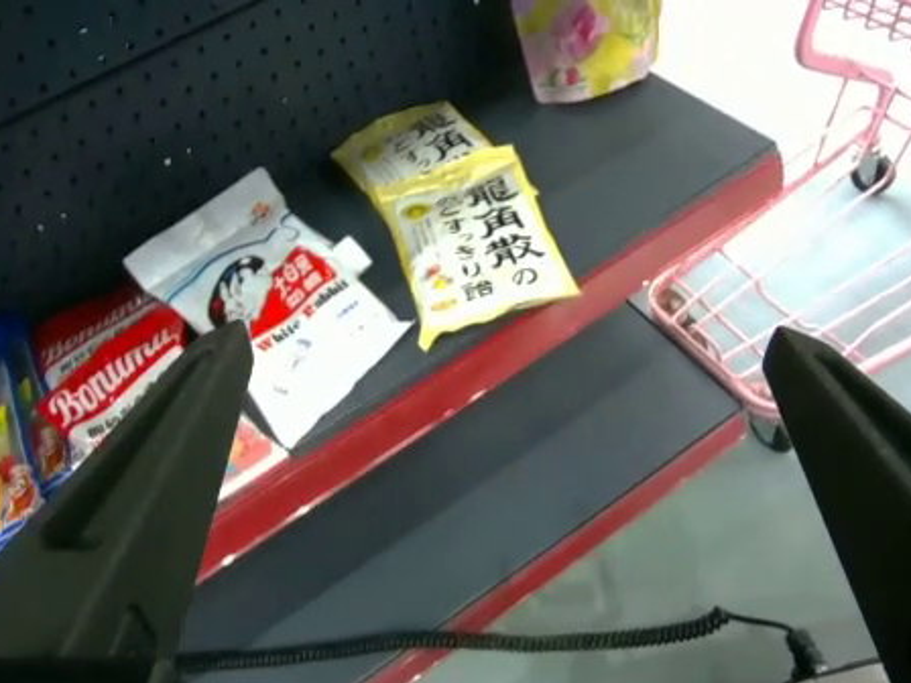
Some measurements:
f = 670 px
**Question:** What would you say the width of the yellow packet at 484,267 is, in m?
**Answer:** approx. 0.126 m

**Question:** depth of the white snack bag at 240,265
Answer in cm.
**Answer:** approx. 56.2 cm

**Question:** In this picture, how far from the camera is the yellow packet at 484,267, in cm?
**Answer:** approx. 55.1 cm

